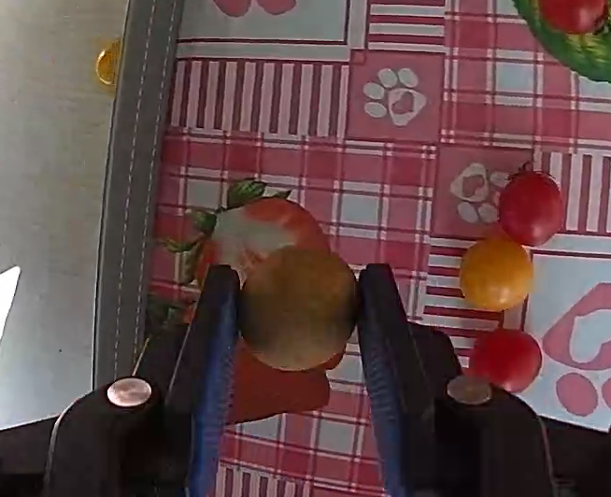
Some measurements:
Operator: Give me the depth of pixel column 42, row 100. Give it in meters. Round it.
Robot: 0.20
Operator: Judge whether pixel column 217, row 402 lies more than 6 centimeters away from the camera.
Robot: Yes.
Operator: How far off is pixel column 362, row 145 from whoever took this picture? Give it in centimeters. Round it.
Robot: 18
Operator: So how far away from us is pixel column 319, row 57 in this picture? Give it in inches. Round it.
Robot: 7
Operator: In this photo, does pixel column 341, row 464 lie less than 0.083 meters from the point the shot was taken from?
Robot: No.
